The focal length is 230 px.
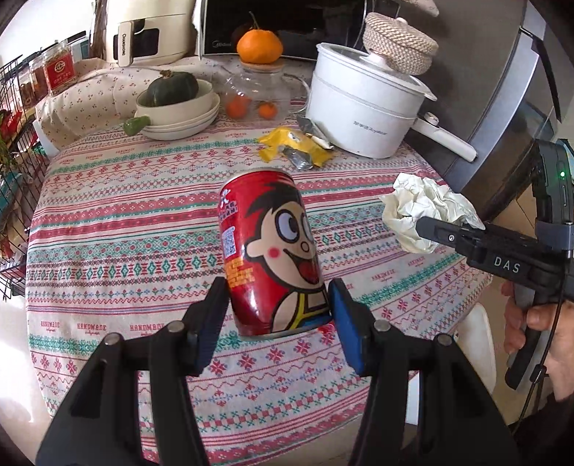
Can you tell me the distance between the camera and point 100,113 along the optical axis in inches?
13.09

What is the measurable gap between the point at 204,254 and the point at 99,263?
13.6 cm

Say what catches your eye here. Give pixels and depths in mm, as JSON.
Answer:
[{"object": "desk", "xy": [141, 223], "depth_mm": 240}]

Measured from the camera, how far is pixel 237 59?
393mm

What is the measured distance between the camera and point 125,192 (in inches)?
10.18

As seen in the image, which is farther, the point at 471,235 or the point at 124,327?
the point at 124,327

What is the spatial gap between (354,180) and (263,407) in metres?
0.347

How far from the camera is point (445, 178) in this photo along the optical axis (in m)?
0.509

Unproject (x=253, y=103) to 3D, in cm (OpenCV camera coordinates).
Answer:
(-6.3, -25.3, 38.5)

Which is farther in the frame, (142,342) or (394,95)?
(394,95)

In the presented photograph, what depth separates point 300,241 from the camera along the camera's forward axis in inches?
4.15

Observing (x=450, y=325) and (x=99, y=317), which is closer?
(x=99, y=317)

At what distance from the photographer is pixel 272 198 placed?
10.9cm

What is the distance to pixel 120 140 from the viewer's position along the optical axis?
319mm

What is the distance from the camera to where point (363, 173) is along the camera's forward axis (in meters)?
0.377

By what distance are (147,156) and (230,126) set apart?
0.540 feet

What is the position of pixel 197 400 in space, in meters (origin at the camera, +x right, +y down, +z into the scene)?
(-0.078, 0.152, 0.150)

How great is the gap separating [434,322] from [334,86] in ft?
1.268
